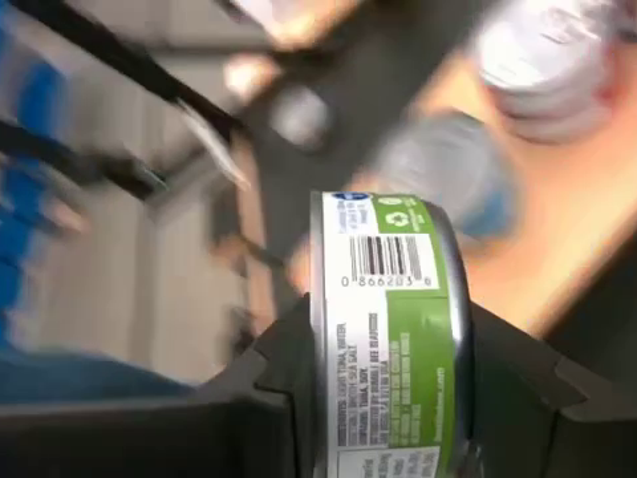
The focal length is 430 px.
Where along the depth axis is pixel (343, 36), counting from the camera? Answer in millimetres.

696

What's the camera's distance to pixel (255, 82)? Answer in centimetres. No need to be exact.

82

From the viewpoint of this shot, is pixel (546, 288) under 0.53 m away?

Yep

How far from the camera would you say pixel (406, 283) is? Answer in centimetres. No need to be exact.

9

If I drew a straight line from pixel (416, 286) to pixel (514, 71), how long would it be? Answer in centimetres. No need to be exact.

22

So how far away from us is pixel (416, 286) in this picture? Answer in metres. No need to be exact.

0.09

